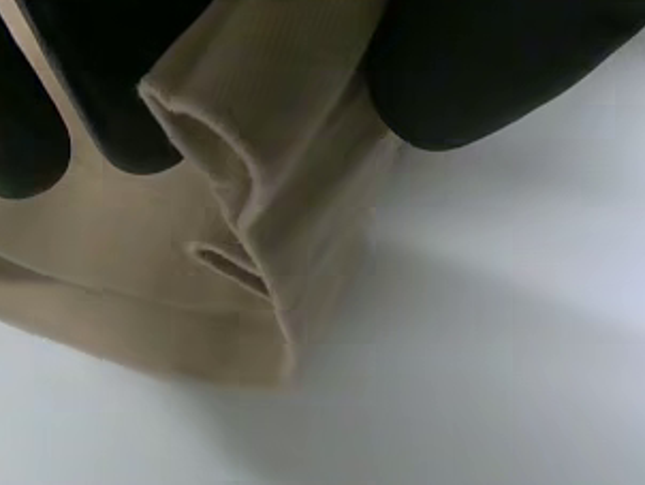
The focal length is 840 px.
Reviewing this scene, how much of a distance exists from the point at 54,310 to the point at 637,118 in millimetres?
169

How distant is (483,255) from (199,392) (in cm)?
8.2

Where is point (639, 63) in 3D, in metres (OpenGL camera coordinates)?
(0.083, 0.048, -0.227)

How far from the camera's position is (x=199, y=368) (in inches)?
8.84

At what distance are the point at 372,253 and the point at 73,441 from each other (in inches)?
3.80

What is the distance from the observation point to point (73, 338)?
0.779 ft

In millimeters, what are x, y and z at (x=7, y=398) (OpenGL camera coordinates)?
(-91, -45, -239)

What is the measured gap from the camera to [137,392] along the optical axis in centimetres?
22.9

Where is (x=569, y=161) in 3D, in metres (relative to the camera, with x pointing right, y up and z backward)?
(0.063, 0.021, -0.223)

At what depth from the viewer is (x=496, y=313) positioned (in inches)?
8.44

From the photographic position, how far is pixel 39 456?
229 mm

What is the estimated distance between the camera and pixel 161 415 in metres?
0.226

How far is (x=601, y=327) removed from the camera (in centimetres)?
20.7

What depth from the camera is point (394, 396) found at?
0.213 m

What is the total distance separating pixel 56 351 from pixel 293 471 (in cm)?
7.9

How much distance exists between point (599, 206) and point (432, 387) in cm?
6.2

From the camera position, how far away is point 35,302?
244 mm
